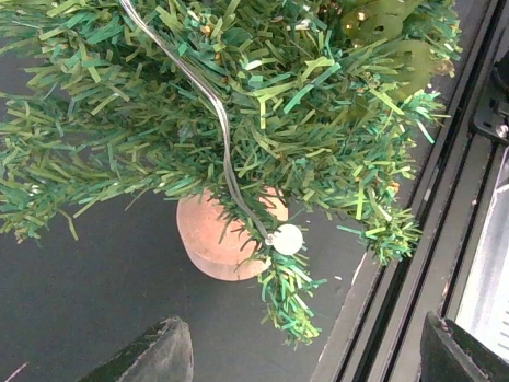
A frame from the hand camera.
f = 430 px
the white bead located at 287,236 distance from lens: 215 mm
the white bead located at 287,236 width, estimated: 16 mm
